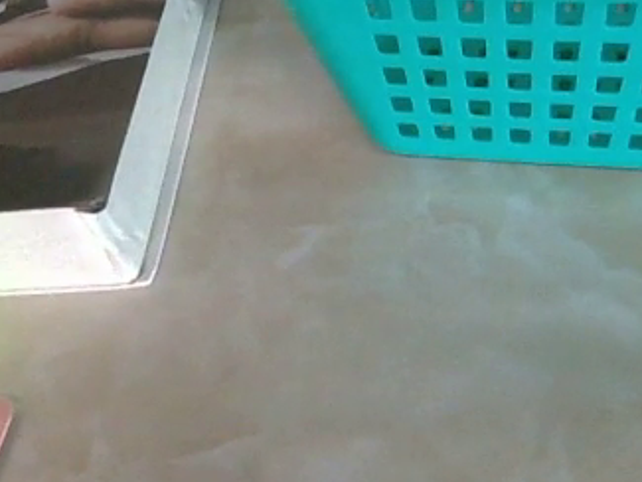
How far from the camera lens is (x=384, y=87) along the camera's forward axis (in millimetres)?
206

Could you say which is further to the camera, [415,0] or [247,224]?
[247,224]

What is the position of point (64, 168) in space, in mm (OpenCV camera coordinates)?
(-69, -20, 209)

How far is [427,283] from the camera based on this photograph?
21.4cm

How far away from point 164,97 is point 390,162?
0.07 meters

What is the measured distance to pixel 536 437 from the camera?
7.23 inches

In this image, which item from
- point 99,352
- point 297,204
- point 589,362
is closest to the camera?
point 589,362

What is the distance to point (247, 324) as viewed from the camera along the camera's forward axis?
0.710 feet

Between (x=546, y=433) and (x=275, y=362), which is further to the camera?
(x=275, y=362)

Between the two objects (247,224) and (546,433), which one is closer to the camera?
(546,433)

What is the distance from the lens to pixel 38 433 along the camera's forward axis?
0.21 metres

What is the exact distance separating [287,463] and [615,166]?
0.12 metres

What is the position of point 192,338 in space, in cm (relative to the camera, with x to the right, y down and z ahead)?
(-3.5, 2.6, 21.7)

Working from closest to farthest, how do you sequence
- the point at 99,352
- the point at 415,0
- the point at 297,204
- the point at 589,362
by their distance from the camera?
the point at 415,0, the point at 589,362, the point at 99,352, the point at 297,204

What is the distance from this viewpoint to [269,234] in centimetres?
23.4

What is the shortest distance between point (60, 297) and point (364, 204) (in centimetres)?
9.4

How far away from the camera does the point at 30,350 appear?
0.22m

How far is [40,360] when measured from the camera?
22.1 centimetres

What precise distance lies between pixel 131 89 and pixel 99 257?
0.161 ft

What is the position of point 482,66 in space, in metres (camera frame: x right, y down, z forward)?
(0.040, -0.043, 0.186)

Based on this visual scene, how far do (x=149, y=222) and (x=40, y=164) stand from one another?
0.04 m

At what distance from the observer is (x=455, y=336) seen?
0.667ft

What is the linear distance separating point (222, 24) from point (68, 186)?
0.410 feet
